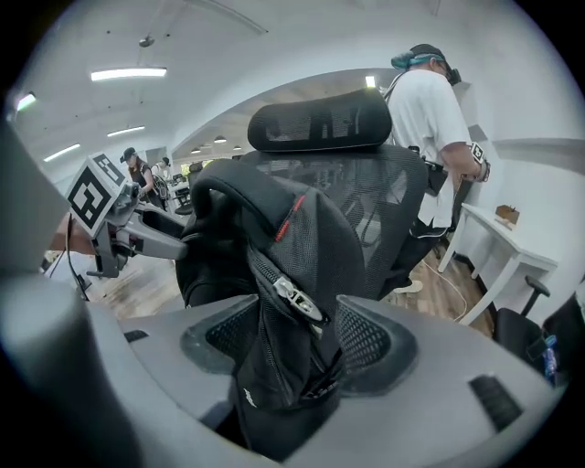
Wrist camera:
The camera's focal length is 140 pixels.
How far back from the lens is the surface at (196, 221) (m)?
Roughly 0.171 m from the viewpoint.
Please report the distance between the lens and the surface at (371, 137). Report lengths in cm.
I'd estimate 23.4 cm.
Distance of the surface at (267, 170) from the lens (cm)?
That's 38.5 cm.
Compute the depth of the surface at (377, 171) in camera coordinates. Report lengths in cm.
About 26.0 cm.
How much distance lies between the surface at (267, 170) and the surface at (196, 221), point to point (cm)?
Estimated: 27.7 cm.
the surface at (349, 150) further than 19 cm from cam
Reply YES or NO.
YES
